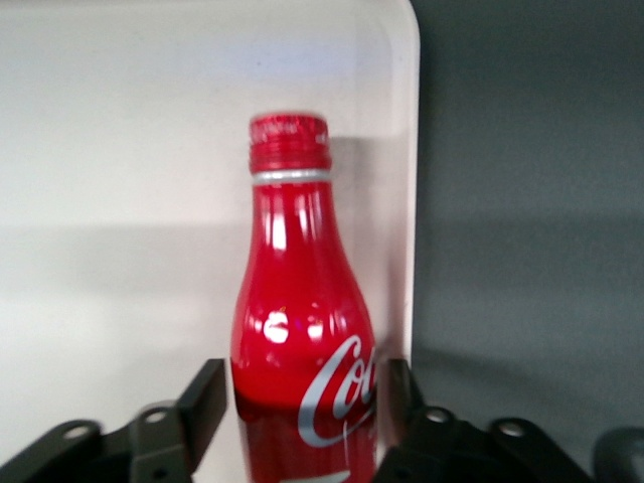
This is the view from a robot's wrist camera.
Q1. What is the true 3D distance from the surface at x=448, y=399 to the surface at x=94, y=203? Tell me briefly.
A1. Around 7.2 inches, point to point.

Q2. Does the surface at x=389, y=72 lie farther from the camera than the surface at x=25, y=286?
A2. No.

Q3. What distance is the surface at x=448, y=399 from the camera at? Tell me briefly.
A3. Close to 6.7 inches.

Q4. Judge whether the surface at x=321, y=413 lies more than 3 inches away from the camera.
A4. Yes.

Q5. Of the surface at x=400, y=158 and the surface at x=346, y=384, which has the smaller depth? Tell me briefly.
A5. Should be the surface at x=346, y=384.

Q6. The surface at x=94, y=203 is how far from the camera? Answer in a sentence.
A6. Its depth is about 7.0 inches.

Q7. How far would I have to move to get from the surface at x=321, y=413 to the surface at x=25, y=286 in a straight line? Tell me briefly.
A7. approx 6.3 inches

